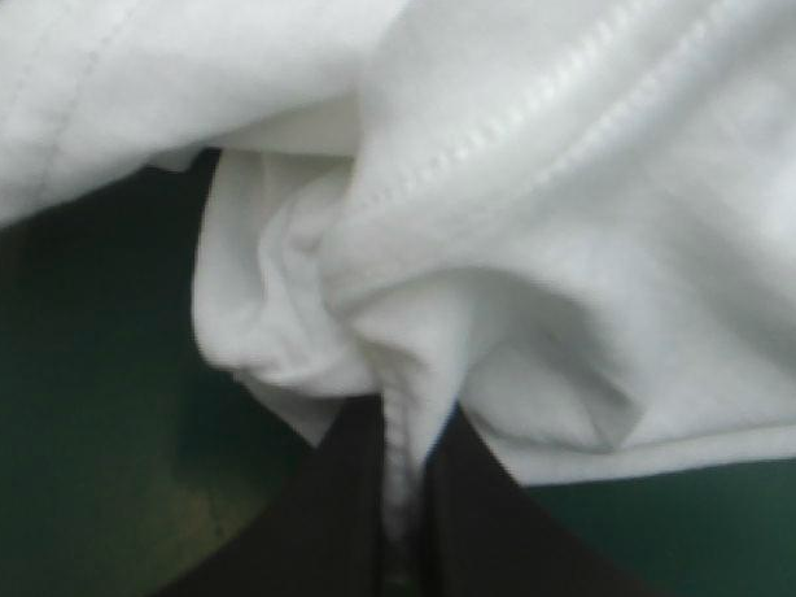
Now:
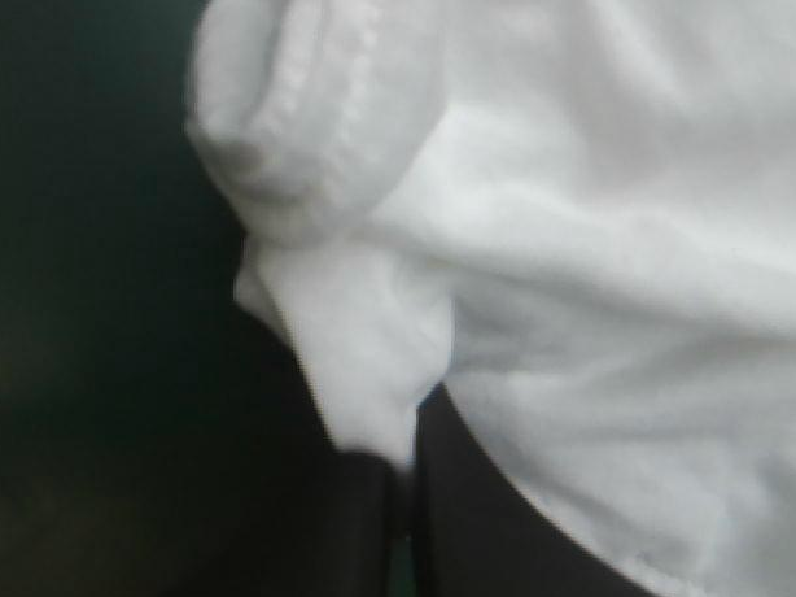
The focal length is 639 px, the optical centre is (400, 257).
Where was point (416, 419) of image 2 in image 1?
moved
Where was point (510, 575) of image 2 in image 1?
on the gripper
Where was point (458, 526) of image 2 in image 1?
on the gripper
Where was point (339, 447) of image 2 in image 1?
on the gripper
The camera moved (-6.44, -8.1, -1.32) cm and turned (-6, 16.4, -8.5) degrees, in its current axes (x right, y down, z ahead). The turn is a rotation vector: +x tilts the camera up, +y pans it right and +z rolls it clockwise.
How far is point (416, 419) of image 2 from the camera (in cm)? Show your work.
Same point in image 1: it moved, so can't triangulate
Estimated depth ≈ 9.8 cm
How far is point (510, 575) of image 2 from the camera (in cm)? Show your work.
Same point in image 1: it moves with the camera, so can't triangulate
Estimated depth ≈ 6.2 cm
